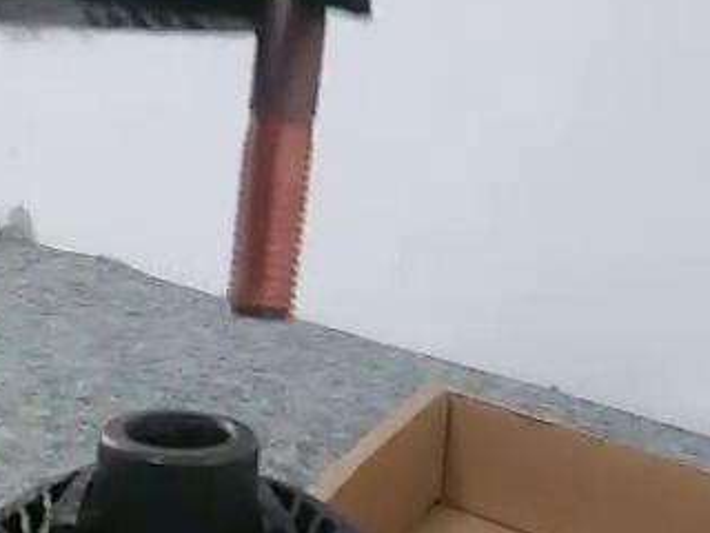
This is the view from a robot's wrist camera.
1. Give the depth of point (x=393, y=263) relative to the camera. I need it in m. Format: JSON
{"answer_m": 0.470}
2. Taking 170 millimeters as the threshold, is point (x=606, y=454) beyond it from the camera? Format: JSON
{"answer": true}
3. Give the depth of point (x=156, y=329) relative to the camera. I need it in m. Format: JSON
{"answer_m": 0.439}
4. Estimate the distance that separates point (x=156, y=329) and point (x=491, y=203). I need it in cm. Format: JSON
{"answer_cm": 15.8}
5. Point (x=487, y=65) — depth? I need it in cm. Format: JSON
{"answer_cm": 43.6}
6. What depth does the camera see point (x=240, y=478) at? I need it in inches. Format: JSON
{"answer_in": 4.3}
